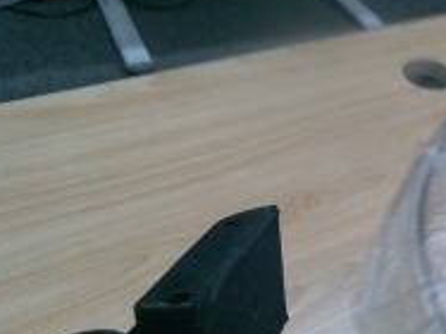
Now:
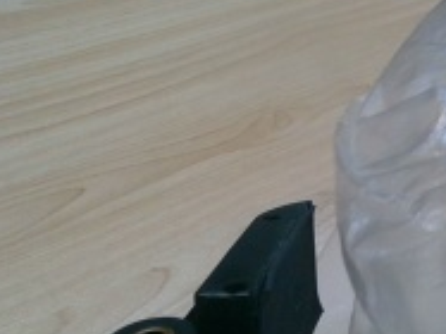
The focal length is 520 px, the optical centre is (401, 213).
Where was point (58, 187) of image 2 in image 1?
[127, 253]
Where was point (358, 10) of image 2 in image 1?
[375, 110]
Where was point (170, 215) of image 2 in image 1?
hidden
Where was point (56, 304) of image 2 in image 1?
out of view
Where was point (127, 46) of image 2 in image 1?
[183, 135]
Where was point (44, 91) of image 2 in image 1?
[114, 172]
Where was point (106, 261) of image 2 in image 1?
hidden
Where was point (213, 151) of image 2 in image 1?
hidden
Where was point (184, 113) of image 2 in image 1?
[231, 193]
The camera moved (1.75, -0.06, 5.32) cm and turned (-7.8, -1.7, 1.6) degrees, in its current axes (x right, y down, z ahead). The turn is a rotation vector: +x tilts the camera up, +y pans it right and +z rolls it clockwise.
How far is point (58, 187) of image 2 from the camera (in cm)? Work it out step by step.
In image 1: (127, 253)
Lens distortion: small
Corrected for the turn = (127, 253) rotated by (7.8, 1.7, -1.6) degrees = (147, 189)
Parallax in x = 147 − 58 = 89 px
Pixels from centre = 147 − 401 = -254 px
Depth = (focal length × move right − pixels from centre × move ahead) ÷ parallax = (520 × 1.75 − (-254) × 5.32) ÷ 89 = (910 − (-1351.28)) ÷ 89 = 2261.28 ÷ 89 = 25.4 cm
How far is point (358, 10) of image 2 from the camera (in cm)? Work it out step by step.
In image 1: (375, 110)
Lens distortion: small
Corrected for the turn = (375, 110) rotated by (7.8, 1.7, -1.6) degrees = (386, 35)
Parallax in x = 386 − 358 = 28 px
Pixels from centre = 386 − 401 = -15 px
Depth = (focal length × move right − pixels from centre × move ahead) ÷ parallax = (520 × 1.75 − (-15) × 5.32) ÷ 28 = (910 − (-79.8)) ÷ 28 = 989.8 ÷ 28 = 35.4 cm
